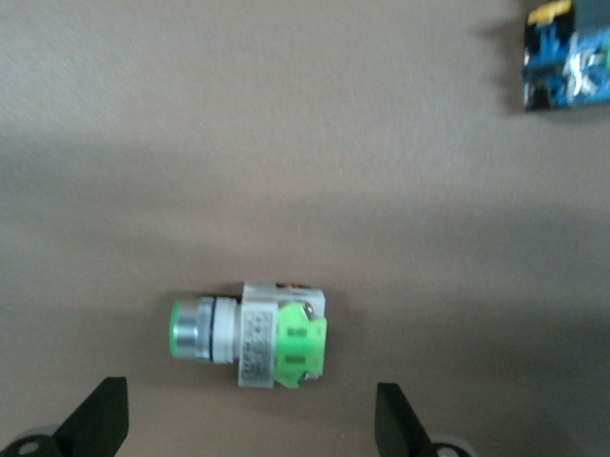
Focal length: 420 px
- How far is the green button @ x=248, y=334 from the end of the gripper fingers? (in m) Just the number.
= 0.028
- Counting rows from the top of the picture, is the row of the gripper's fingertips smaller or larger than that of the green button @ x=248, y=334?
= larger
